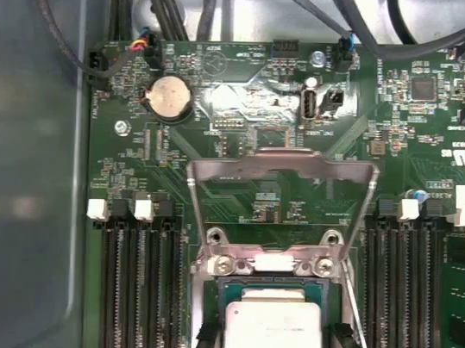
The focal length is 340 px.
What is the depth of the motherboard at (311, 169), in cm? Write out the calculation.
Physical size ~ 14.2 cm
Edges: (307, 340), (315, 43)
Size in pixels = sqrt((315 - 307)**2 + (340 - 43)**2) = 297 px
Distance = focal length * physical size / size in pixels = 340 * 14.2 / 297 = 16.3 cm
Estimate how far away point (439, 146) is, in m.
0.165
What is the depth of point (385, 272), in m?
0.160
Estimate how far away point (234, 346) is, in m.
0.154
